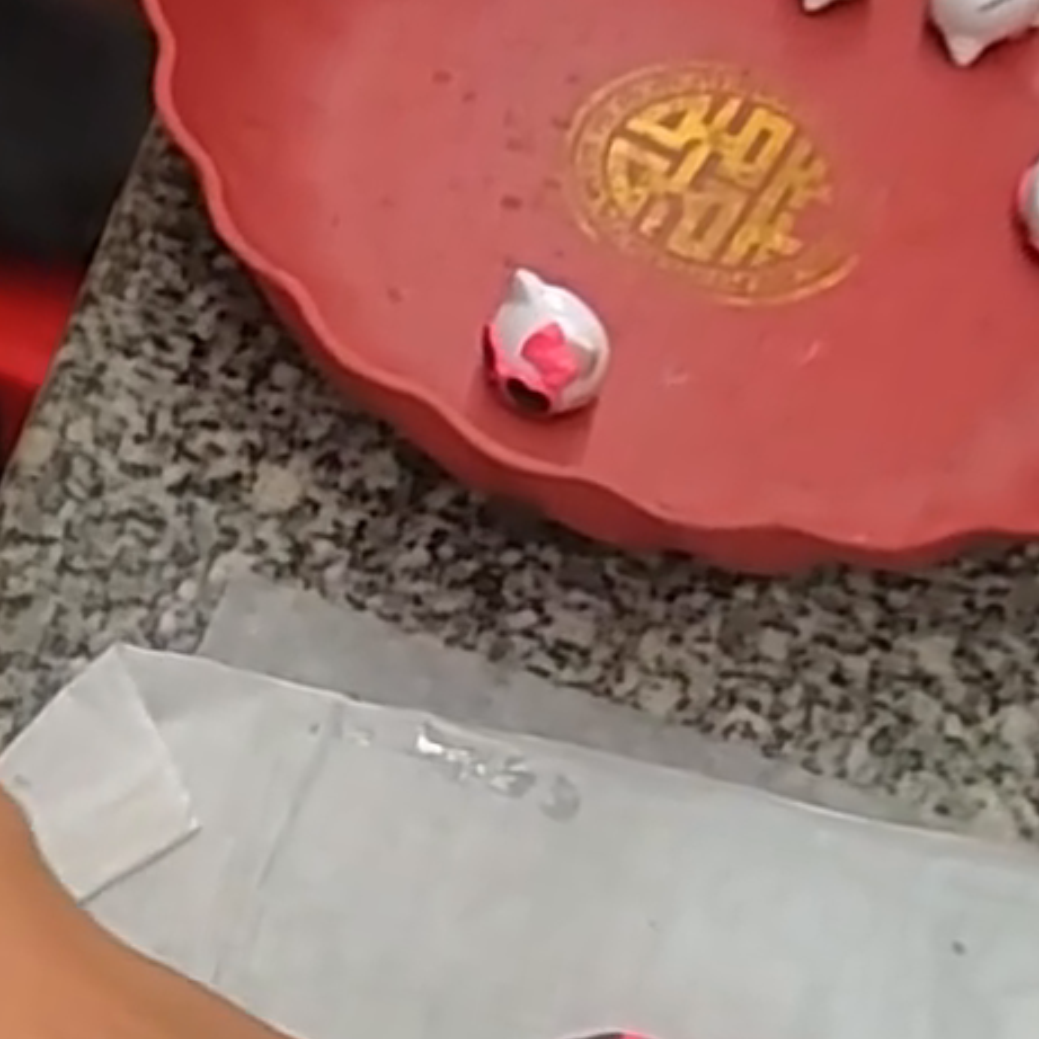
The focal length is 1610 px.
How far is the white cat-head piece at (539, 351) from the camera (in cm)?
32.1
